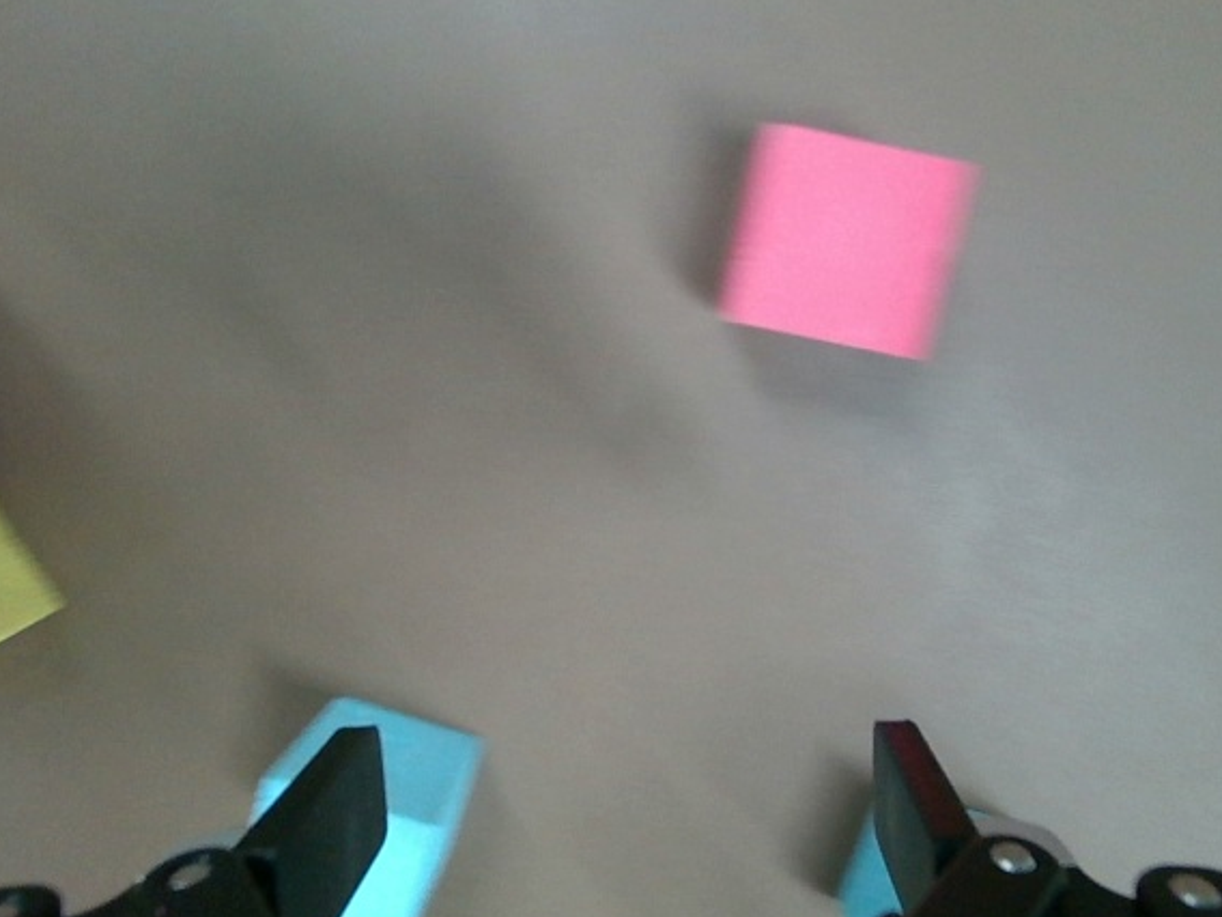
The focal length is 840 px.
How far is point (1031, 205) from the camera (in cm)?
30.3
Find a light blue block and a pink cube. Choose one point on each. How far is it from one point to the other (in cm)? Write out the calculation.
Light blue block: pixel (429, 758), depth ≈ 31.6 cm
Pink cube: pixel (848, 222), depth ≈ 24.8 cm
Offset across the image ≈ 23.8 cm
Depth offset = 31.6 - 24.8 = 6.8 cm
Total distance = √(offset across the image² + depth offset²) = √(23.8² + 6.8²) = 24.8 cm
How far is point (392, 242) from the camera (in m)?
0.308
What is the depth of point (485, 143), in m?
0.302
